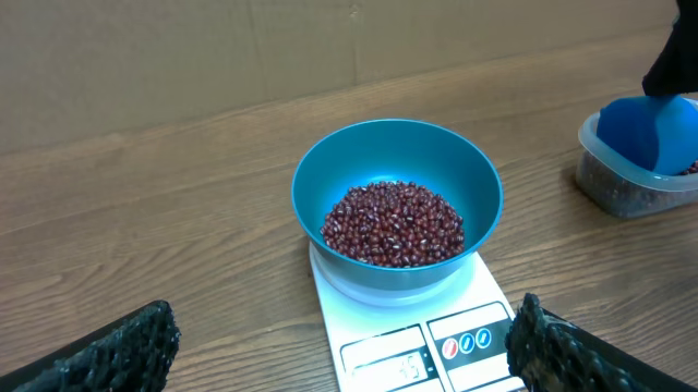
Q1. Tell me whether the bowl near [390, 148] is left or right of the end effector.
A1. I'm going with right.

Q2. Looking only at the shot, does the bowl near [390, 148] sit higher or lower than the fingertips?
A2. The bowl near [390, 148] is higher in the shot.

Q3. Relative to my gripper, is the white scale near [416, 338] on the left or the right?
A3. Pretty sure it's right.

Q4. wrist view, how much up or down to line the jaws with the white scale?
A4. Should be 15.3 cm down.

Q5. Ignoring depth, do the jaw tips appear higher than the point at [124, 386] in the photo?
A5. Yes.

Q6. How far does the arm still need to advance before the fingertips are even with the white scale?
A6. Around 13.3 cm forward.

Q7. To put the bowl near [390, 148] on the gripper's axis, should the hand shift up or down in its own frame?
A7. Go down.

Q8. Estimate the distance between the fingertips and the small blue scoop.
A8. The gap is 36.3 cm.

